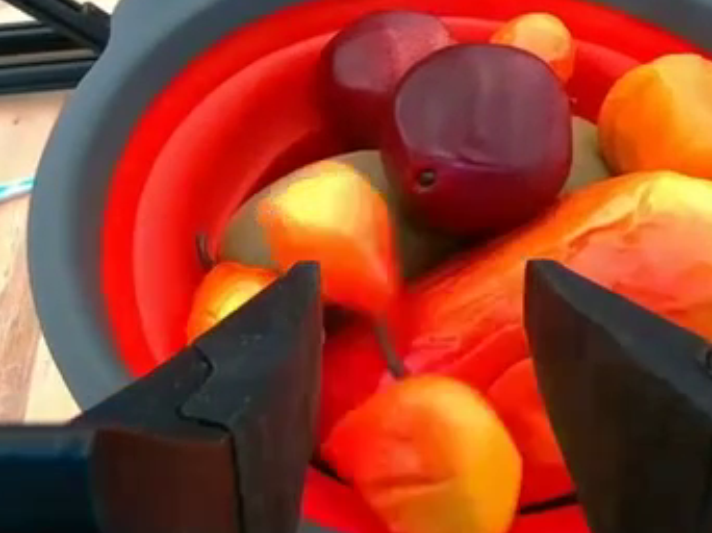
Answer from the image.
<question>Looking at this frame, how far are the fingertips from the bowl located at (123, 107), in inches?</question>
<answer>3.9</answer>
